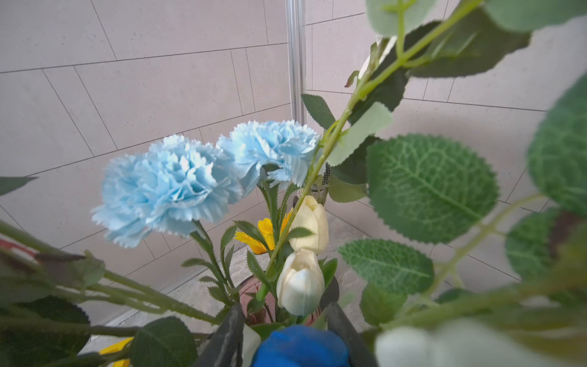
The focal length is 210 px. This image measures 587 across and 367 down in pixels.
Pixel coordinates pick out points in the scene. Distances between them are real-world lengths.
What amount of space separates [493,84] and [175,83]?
529 mm

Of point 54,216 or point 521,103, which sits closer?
point 521,103

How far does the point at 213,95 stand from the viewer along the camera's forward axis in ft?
1.509

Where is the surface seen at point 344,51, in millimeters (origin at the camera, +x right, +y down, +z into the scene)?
(128, -283, 445)

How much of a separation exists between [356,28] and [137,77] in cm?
42.5

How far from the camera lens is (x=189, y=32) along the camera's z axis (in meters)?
0.395

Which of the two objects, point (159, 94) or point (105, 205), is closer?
point (105, 205)

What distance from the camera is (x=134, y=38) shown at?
13.93 inches

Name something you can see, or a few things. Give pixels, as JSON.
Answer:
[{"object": "dark blue tulip bud", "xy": [302, 346]}, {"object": "pink vase", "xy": [251, 295]}]

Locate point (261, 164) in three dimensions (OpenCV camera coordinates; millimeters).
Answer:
(-15, -15, 123)

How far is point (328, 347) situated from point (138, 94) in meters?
0.480

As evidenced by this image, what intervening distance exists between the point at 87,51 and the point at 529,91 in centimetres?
64.0

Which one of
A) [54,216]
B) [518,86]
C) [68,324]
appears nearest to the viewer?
[68,324]

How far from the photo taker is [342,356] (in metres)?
0.066

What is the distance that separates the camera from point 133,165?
0.105 meters

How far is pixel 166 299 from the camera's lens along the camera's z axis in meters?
0.148

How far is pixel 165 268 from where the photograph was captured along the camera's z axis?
535mm

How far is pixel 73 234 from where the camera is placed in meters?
0.397
